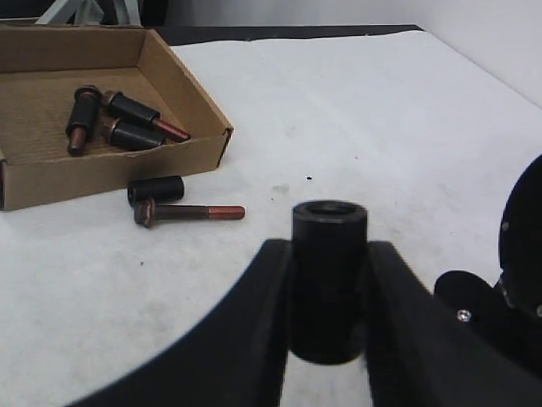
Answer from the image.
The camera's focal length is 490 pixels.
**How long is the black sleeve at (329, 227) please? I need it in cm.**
3.6 cm

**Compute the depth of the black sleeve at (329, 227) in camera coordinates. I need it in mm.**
106 mm

